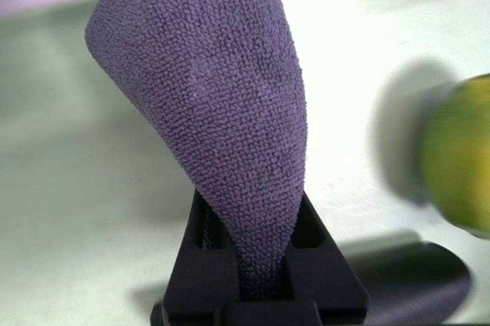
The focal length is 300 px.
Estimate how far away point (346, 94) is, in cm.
17.3
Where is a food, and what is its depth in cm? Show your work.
Location: (468, 144)
Edge pixels: (468, 80), (468, 230)
Apparent size = 230 - 80 = 150 px
Physical size ≈ 7.6 cm
Distance from the camera = focal length × physical size / apparent size = 300 × 7.6 / 150 = 15.2 cm
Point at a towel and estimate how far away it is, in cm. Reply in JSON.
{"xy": [197, 56], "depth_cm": 7.1}
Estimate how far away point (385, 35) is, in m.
0.171
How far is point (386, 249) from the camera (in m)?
0.195
